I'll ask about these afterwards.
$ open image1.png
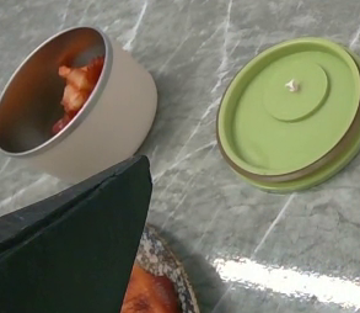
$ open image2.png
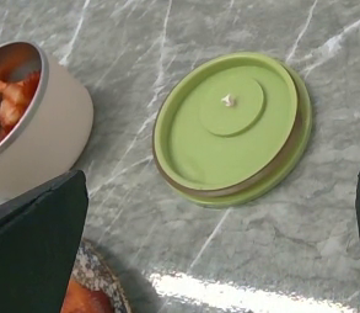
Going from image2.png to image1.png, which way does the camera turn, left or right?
left

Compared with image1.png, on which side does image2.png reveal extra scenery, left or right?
right

